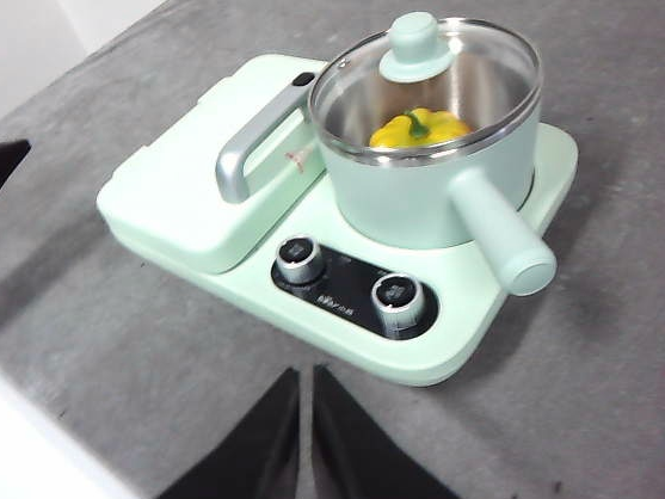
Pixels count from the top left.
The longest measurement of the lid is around 6 inches.
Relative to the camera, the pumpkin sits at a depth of 16 inches.
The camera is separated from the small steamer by 14 inches.
